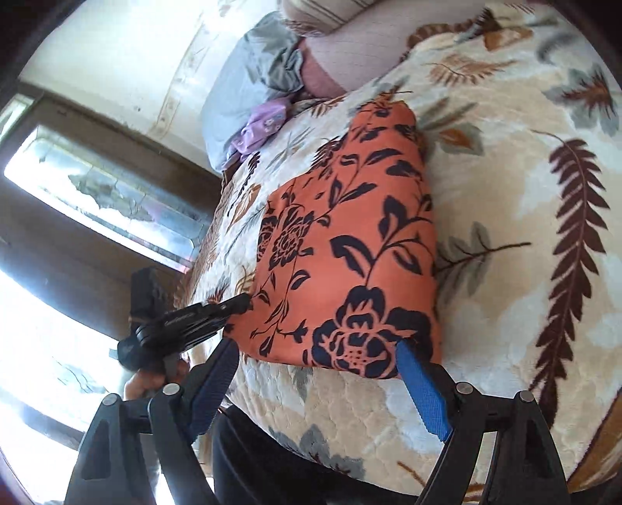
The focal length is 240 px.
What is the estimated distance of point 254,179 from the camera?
645mm

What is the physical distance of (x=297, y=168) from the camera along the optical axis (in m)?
0.443

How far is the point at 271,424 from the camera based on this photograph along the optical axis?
0.223m

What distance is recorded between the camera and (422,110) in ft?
0.773

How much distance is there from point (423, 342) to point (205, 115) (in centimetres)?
119.5

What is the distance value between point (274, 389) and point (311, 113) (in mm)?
654

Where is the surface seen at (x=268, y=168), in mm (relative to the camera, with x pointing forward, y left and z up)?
(590, 118, 280)

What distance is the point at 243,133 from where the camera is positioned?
69.7 centimetres

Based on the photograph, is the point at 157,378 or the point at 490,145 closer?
the point at 490,145

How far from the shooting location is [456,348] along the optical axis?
0.128 metres

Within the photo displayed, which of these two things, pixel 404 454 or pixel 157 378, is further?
pixel 157 378

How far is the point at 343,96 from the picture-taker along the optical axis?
1.490 ft

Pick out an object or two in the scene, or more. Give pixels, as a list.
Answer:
- window (96, 194)

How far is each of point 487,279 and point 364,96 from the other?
431 mm

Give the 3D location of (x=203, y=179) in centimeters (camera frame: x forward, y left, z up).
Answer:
(108.1, 56.5, 48.5)

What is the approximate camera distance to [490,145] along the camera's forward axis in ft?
0.486

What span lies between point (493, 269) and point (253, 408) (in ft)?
0.958
